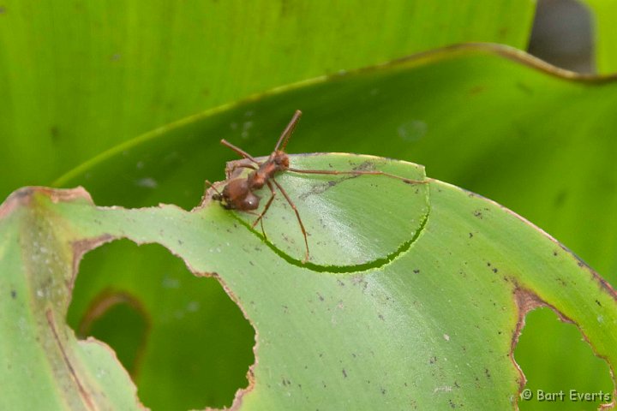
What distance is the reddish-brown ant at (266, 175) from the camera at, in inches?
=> It's roughly 4.0 inches from the lens.
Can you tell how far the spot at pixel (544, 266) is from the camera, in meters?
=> Estimated at 0.094 meters.
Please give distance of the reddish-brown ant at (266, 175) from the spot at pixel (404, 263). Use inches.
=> My estimate is 0.7 inches.
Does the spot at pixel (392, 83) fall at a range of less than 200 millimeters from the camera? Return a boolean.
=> true
